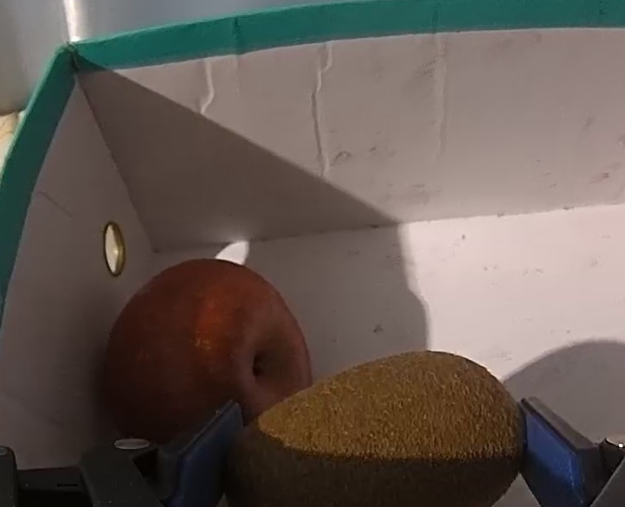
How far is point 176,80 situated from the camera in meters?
0.193

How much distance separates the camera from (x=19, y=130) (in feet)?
0.514

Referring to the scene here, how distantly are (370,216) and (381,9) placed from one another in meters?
0.095

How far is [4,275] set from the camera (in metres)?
0.143

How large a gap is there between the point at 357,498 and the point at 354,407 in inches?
0.71

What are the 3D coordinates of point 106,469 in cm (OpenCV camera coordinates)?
(-3.2, 3.3, 9.1)

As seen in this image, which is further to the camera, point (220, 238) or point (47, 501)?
point (220, 238)

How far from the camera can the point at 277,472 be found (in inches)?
4.54

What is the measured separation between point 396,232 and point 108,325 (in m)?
0.119

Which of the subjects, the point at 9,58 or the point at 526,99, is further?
the point at 9,58

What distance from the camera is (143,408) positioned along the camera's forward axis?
0.173 m

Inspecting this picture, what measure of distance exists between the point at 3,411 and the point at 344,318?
0.447 feet

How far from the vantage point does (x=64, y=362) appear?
167 mm

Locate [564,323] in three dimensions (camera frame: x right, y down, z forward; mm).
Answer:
(95, 26, 230)

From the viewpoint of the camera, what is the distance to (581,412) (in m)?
0.209

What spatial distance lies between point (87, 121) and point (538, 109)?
153 mm

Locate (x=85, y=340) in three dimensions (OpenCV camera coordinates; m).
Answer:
(-0.068, 0.026, 0.184)

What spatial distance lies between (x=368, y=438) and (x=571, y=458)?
0.123ft

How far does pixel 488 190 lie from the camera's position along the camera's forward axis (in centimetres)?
24.8

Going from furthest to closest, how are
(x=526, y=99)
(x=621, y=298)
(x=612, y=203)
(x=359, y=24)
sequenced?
(x=612, y=203)
(x=621, y=298)
(x=526, y=99)
(x=359, y=24)

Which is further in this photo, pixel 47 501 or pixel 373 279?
pixel 373 279

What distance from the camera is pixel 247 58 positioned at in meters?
0.190

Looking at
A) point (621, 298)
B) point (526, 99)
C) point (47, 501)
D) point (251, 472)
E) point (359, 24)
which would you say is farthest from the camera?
point (621, 298)
